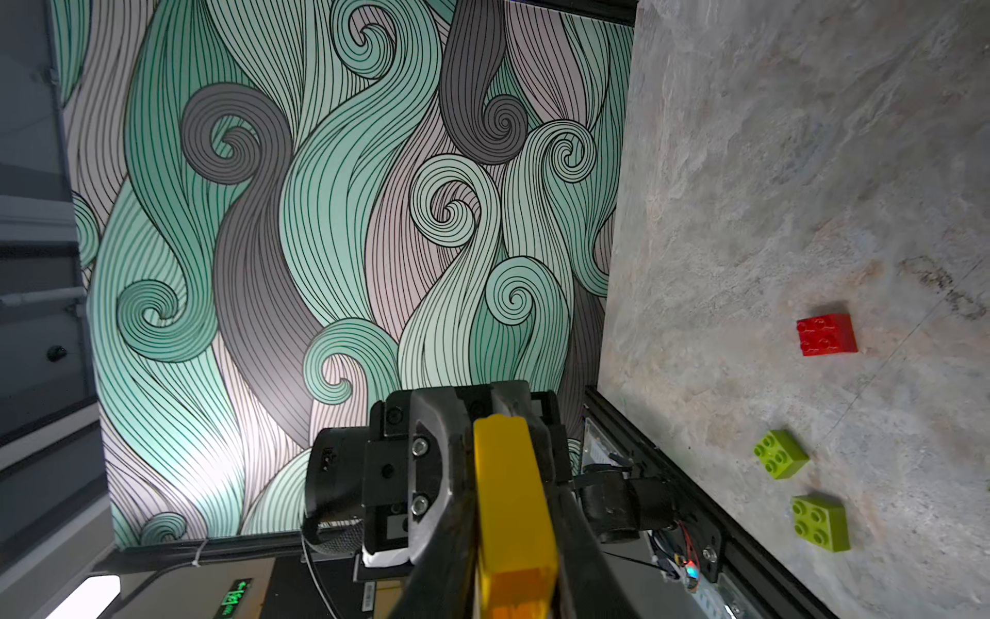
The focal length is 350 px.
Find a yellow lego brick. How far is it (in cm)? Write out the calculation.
Location: (517, 549)
Opposite edges: (479, 518), (549, 515)
Size in the image = sqrt((549 - 479)^2 + (518 - 515)^2) = 70 px
Real size ≈ 1.5 cm
Distance = focal length * real size / size in the image = 350 * 1.5 / 70 = 7.5 cm
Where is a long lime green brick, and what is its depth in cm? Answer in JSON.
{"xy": [820, 514], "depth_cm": 29.6}
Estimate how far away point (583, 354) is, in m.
0.789
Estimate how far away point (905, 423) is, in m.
0.259
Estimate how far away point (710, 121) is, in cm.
44.4
